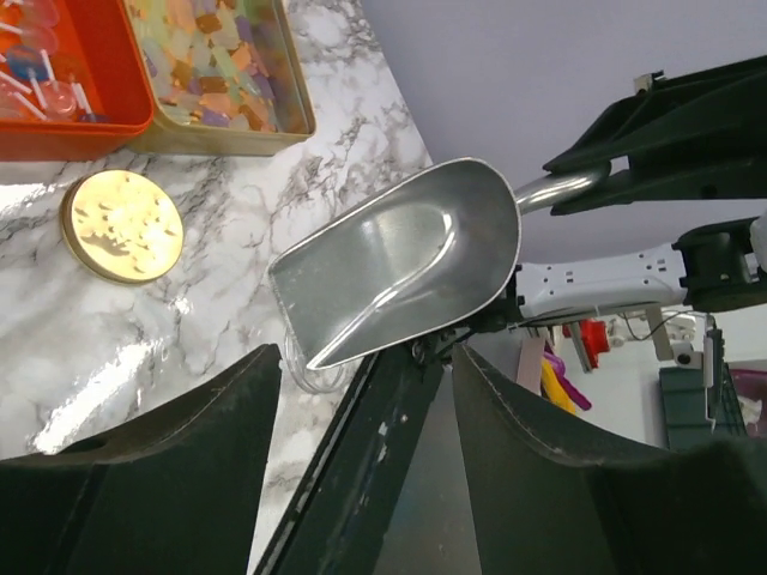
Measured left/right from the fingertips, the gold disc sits 18.2cm left.
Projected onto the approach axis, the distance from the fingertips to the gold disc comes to 16.8cm.
